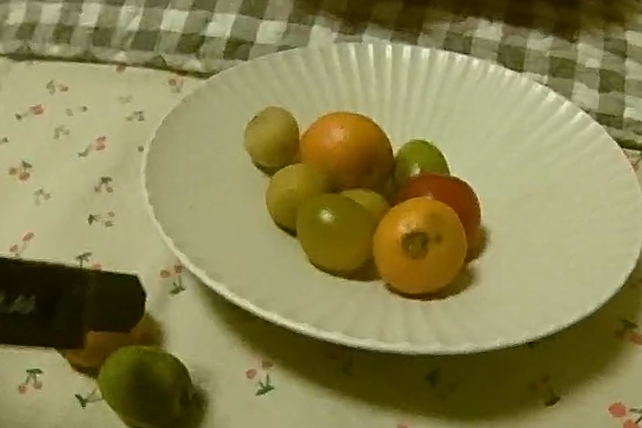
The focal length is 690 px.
Suppose the white plate near x=556, y=188 and a cup placed at the exact middle of the image trade positions. Which way does the cup travel, right or left?
Right.
Dragging the white plate near x=556, y=188 to the left in the image: toward the centre or away from the centre?
Toward the centre.
